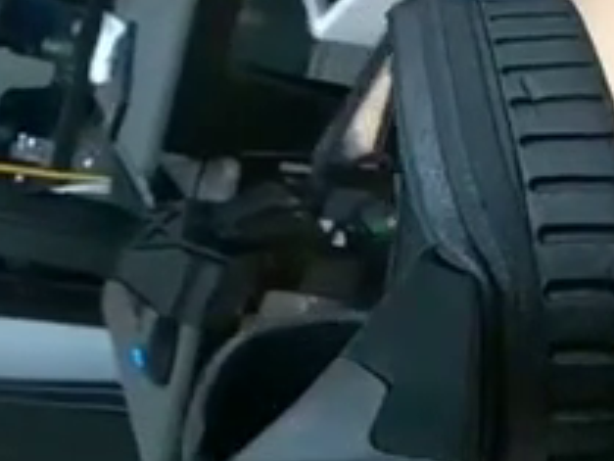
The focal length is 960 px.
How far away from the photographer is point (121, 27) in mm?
1292

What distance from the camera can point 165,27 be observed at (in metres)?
1.00

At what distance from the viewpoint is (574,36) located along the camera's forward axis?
4.21 inches

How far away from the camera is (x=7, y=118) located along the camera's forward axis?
12.433 feet

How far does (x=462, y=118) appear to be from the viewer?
0.342 ft

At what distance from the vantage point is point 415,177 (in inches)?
4.08

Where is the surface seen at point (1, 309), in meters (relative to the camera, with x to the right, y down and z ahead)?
(-1.133, 0.283, 3.877)

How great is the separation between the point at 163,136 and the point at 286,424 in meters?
0.92

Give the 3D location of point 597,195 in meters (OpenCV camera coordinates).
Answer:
(0.031, -0.004, 0.097)

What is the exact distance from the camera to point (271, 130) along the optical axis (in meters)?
1.04

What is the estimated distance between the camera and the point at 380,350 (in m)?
0.08

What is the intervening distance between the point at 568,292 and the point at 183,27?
0.89 metres

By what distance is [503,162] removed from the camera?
0.10 m

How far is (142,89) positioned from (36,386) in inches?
104.21

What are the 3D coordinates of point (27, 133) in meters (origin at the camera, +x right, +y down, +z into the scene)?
(-1.041, -0.382, 3.794)
